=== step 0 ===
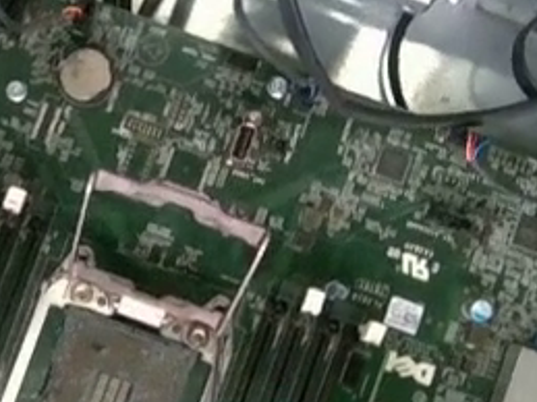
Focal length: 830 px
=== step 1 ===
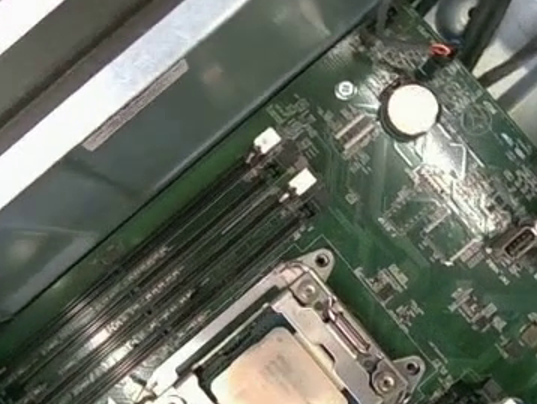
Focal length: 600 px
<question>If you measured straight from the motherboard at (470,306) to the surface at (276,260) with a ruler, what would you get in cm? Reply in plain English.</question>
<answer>Measured point to point, the motherboard at (470,306) and the surface at (276,260) are 8.0 centimeters apart.</answer>
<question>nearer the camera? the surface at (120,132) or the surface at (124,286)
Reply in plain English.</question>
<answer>Depth-wise, of the surface at (120,132) and the surface at (124,286), the nearer is the surface at (120,132).</answer>
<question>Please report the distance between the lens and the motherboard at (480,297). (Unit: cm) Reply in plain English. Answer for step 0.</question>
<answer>Looking through the camera, the motherboard at (480,297) is about 32.6 centimeters away.</answer>
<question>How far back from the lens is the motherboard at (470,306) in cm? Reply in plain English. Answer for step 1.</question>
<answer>The camera is separated from the motherboard at (470,306) by 24.3 centimeters.</answer>
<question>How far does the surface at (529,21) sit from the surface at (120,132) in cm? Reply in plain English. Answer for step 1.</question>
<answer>The 3D distance between the surface at (120,132) and the surface at (529,21) comes to 20.7 centimeters.</answer>
